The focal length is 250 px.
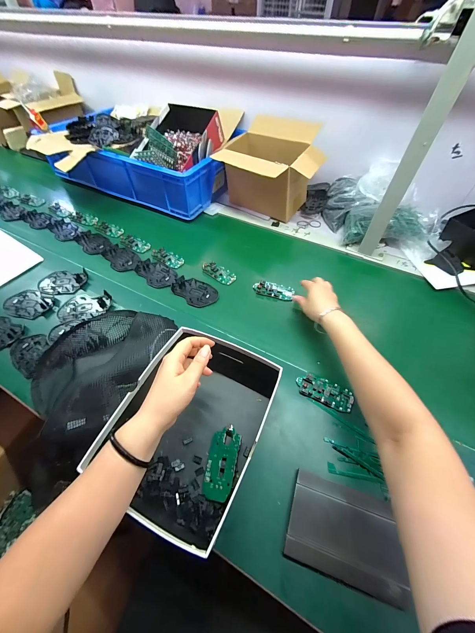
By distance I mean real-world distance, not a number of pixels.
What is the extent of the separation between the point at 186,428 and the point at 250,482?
12.9 centimetres

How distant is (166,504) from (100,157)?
0.890 meters

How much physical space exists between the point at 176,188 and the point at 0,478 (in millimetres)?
909

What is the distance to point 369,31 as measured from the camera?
1.883ft

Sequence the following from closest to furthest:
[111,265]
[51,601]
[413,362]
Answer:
[51,601] → [413,362] → [111,265]

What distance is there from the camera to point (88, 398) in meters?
0.403

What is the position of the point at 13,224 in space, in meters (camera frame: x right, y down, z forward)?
(-0.689, -0.284, 0.775)

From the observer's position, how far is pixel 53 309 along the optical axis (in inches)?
22.54

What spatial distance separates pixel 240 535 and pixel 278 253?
26.16 inches

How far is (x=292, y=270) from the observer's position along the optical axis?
772 millimetres

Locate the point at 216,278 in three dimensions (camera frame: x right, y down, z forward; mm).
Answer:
(-54, -96, 638)

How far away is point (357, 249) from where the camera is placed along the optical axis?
27.67 inches

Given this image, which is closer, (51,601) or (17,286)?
(51,601)

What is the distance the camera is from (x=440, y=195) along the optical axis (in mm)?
733

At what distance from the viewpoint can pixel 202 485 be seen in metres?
0.371

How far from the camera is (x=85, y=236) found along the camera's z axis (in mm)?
740

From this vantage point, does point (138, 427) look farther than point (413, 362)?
No

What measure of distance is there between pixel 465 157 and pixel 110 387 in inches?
39.32

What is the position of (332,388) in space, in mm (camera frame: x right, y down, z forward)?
(172, 130, 456)

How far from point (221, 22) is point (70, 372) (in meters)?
1.017

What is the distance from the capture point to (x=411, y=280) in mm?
646

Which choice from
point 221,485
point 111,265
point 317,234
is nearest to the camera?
point 221,485
